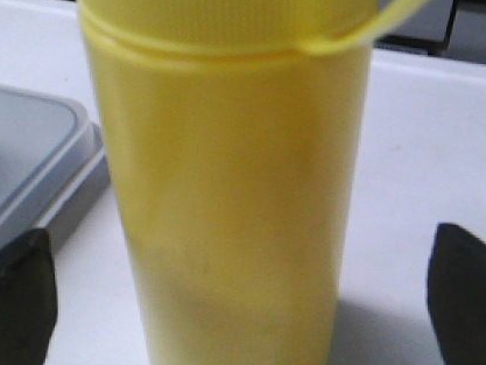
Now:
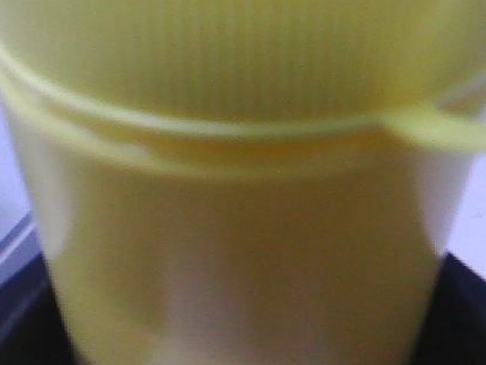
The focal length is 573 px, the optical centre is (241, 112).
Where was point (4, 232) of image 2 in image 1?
[23, 176]
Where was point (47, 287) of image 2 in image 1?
on the gripper
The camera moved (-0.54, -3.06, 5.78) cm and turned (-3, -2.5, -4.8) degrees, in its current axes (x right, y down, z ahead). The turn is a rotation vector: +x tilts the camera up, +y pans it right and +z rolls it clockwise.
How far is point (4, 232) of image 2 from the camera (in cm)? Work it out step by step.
Match in image 1: (23, 176)
Lens distortion: small
With the camera's turn undone = (23, 176) rotated by (3, 2.5, 4.8) degrees = (49, 128)
Parallax in y = 128 − 232 = -104 px
Pixels from centre = 128 − 112 = 16 px
Depth = (focal length × move down − pixels from centre × move ahead) ÷ parallax = (573 × (-3.06) − 16 × 5.78) ÷ (-104) = (-1753.38 − 92.48) ÷ (-104) = -1845.86 ÷ (-104) = 17.7 cm
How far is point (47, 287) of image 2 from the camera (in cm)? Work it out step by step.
Match in image 1: it moves with the camera, so can't triangulate
Estimated depth ≈ 8.4 cm
